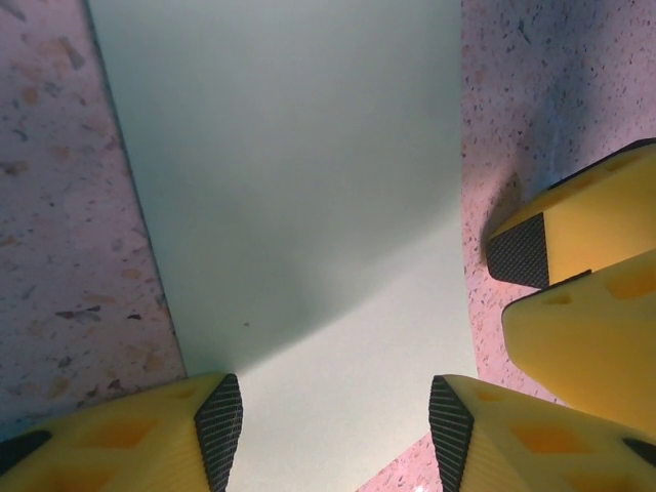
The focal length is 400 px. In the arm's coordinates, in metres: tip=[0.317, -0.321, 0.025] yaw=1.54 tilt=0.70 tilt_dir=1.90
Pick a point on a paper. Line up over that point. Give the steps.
Paper: at (308, 205)
Spot straight below the gripper: (298, 365)
Offset right in the image ≈ 0.004 m
Offset up in the image ≈ 0.042 m
Image right, in the arm's axes = (cos(yaw), sin(yaw)) = (cos(1.54), sin(1.54)) = (0.031, 1.000)
Image up, in the arm's axes = (-sin(yaw), cos(yaw)) = (-1.000, 0.031)
Move = offset right * image right + offset up * image up = 0.004 * (0.031, 1.000) + 0.042 * (-1.000, 0.031) = (-0.042, 0.005) m
Goal = tip + move = (0.317, -0.321) + (-0.042, 0.005) = (0.275, -0.316) m
Length of the move = sqrt((-0.042)^2 + 0.005^2) = 0.042 m
Lined up before the move (within 0.02 m)? 0.042 >= 0.02, so no
